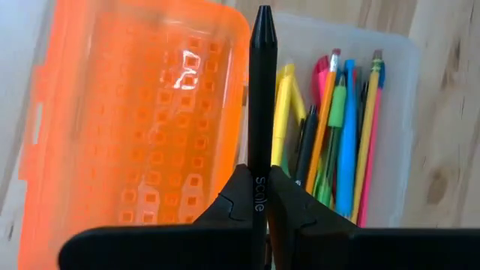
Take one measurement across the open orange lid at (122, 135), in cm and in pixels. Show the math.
Physical span ≈ 18.0 cm
Endpoints: (26, 129), (237, 143)
Span in pixels = √((237 − 26)² + (143 − 129)²) = 211 px
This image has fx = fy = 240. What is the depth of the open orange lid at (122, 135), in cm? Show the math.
Depth = focal length × physical span / span in pixels = 240 × 18.0 / 211 = 20.5 cm
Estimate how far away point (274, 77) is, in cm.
8.6
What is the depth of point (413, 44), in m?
0.23
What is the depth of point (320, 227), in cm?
5.8
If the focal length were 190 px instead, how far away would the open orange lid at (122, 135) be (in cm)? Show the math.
Depth = focal length × physical span / span in pixels = 190 × 18.0 / 211 = 16.2 cm
